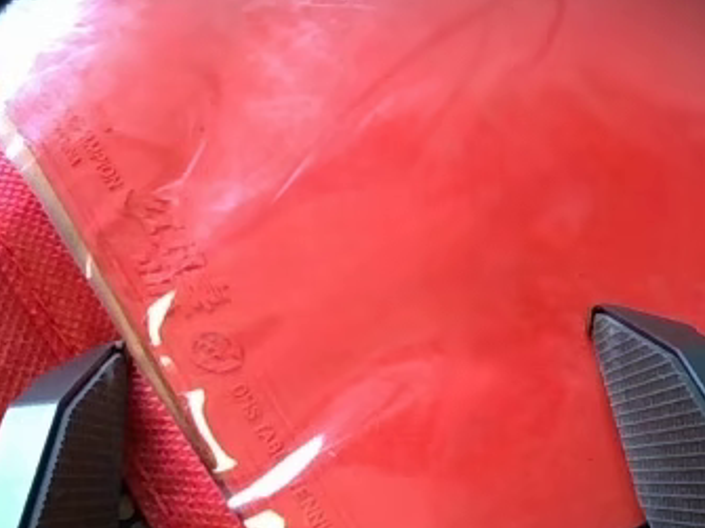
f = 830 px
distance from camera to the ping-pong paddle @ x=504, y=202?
~14.0 cm
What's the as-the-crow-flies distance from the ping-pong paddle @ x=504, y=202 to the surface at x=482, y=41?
~3.5 cm
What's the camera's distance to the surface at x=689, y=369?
~9.5 cm
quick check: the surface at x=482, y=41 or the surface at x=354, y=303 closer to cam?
the surface at x=354, y=303
